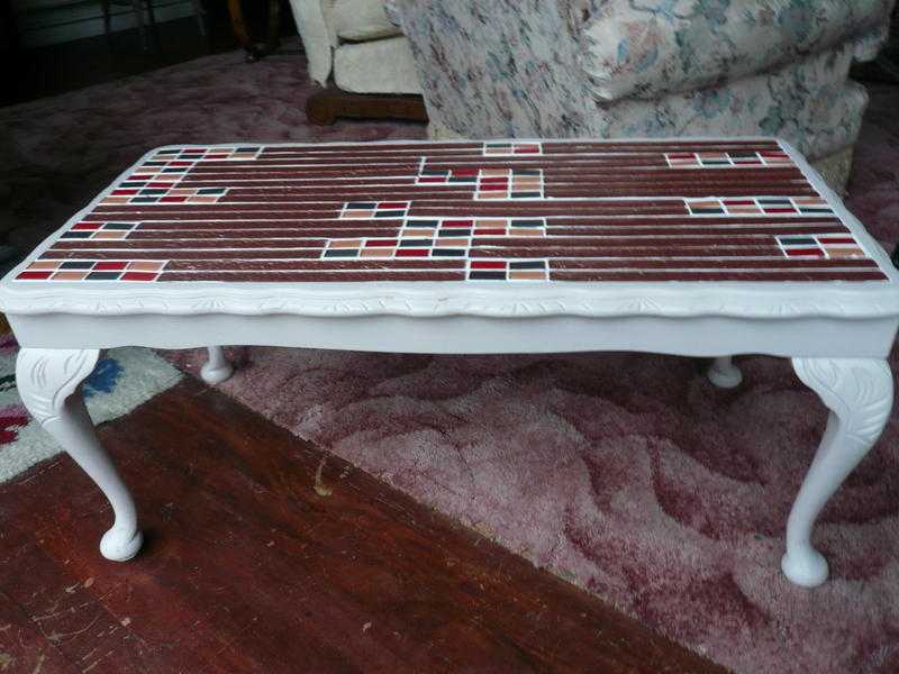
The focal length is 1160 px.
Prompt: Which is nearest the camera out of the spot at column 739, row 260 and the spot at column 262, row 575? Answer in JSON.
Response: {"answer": "spot at column 739, row 260"}

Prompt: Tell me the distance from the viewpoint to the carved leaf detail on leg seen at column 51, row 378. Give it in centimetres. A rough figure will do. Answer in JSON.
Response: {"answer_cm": 145}

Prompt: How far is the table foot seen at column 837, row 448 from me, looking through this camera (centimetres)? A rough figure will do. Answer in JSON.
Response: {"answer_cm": 141}

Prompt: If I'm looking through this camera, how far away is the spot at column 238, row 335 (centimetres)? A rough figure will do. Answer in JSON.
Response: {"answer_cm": 142}

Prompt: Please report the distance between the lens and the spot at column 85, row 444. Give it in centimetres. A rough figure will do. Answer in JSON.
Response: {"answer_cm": 153}

